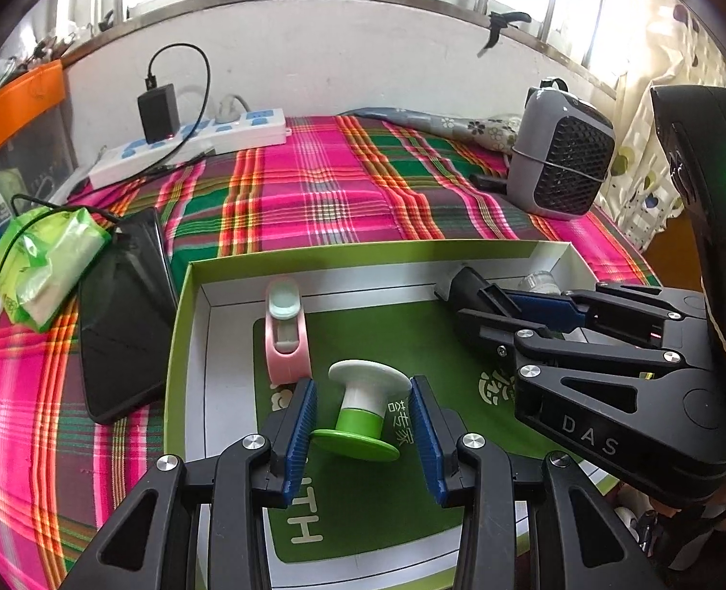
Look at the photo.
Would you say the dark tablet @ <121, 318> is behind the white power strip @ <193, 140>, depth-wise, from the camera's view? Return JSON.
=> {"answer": false}
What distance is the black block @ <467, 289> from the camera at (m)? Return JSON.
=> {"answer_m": 0.148}
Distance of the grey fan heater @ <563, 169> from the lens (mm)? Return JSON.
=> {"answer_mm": 208}
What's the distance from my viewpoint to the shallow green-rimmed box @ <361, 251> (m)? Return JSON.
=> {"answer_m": 0.143}
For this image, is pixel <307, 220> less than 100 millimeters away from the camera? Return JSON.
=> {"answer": false}
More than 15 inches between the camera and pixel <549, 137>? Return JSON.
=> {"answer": false}
